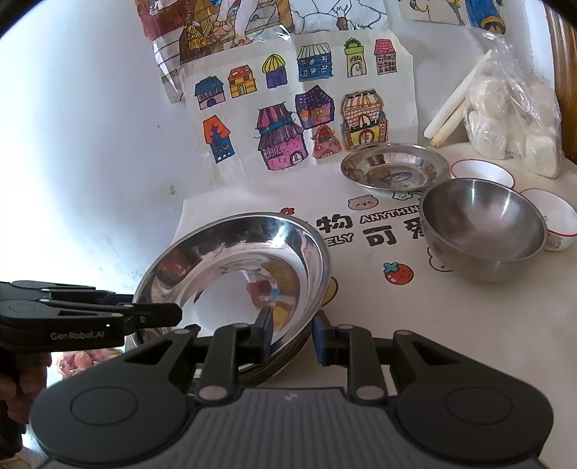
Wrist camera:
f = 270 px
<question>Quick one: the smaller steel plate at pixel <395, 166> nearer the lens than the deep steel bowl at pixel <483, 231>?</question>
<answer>no</answer>
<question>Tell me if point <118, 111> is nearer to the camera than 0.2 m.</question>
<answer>no</answer>
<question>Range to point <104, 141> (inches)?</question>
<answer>Roughly 14.6 in.</answer>
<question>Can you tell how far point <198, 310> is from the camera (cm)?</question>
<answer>19.2 cm or so.</answer>
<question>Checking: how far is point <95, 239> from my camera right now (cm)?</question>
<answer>I'd estimate 50.0 cm.</answer>
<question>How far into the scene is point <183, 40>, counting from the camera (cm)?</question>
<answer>About 28.7 cm from the camera.</answer>
